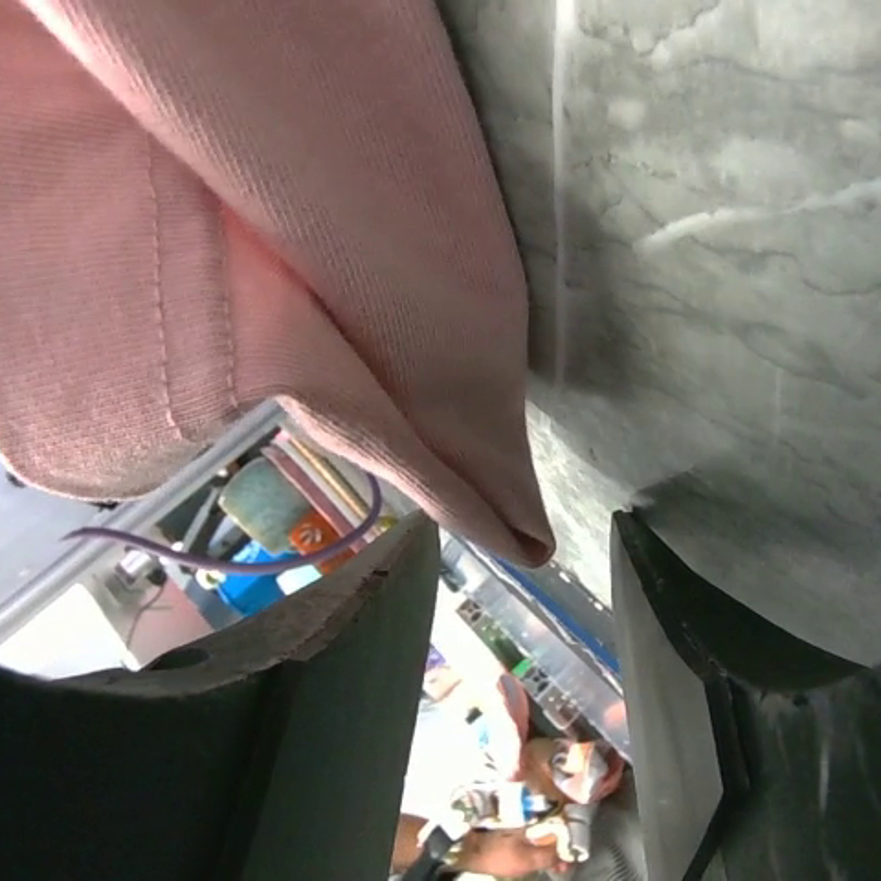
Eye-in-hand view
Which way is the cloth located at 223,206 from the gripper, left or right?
Left for the cloth located at 223,206.

